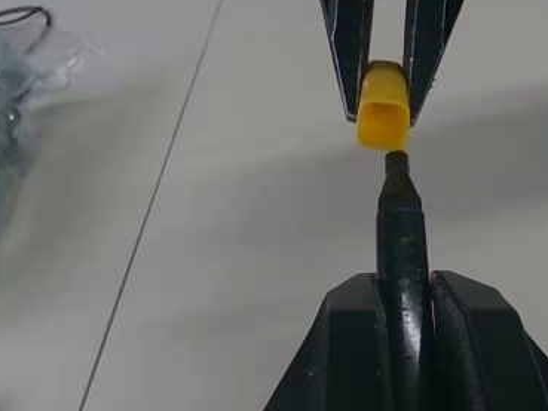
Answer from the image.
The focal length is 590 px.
Q1. Does the gap between the lens and the surface at (74,233) exceed 0.8m? Format: JSON
A1. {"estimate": false}

Q2. Does the gap between the lens and the slim black pen-like marker at (398,221) exceed 0.05m? Format: JSON
A2. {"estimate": true}

Q3. Does the gap between the lens and the surface at (532,144) exceed 0.5m? Format: JSON
A3. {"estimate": false}

Q4. Does the gap between the lens and the surface at (199,291) exceed 0.1m? Format: JSON
A4. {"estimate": true}

Q5. Does the gap between the lens and the surface at (333,319) exceed 0.2m? Format: JSON
A5. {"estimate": false}

Q6. Does the gap between the lens and the surface at (360,392) exceed 0.13m? Format: JSON
A6. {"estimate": false}

Q7. What's the distance to the surface at (159,187) from the camera position? Give it in m. Format: JSON
A7. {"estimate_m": 0.338}

Q8. camera to the surface at (241,42) distance pls
Give it in m. Format: JSON
A8. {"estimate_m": 0.421}

